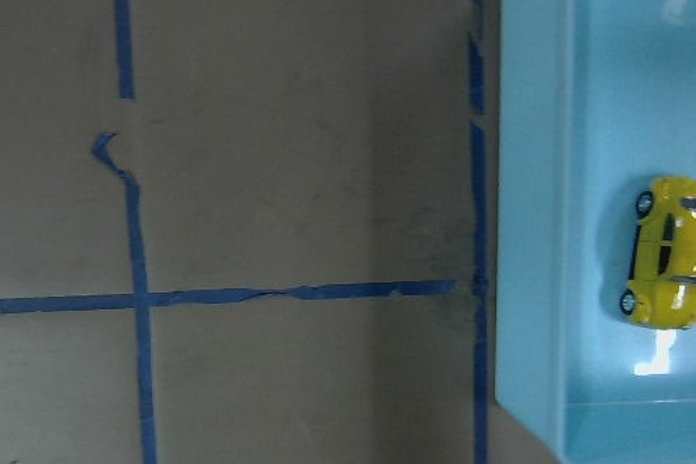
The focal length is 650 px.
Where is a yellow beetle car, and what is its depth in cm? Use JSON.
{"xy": [660, 297], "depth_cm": 44.0}
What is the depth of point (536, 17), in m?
0.385
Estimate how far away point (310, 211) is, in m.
0.449
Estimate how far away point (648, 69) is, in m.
0.452
